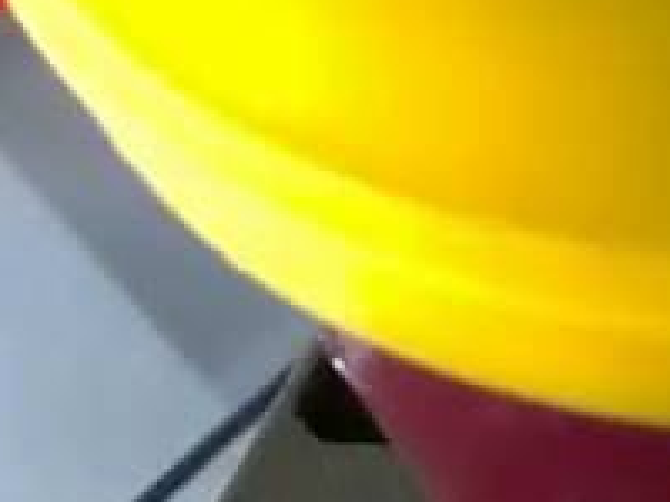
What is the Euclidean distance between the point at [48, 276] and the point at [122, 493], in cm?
6.7 centimeters
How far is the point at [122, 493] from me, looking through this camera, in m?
0.273 meters
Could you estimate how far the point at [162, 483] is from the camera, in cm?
27.2 centimeters
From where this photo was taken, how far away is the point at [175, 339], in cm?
29.0 centimeters
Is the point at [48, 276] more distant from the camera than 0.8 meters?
no
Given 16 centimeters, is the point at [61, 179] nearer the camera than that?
no
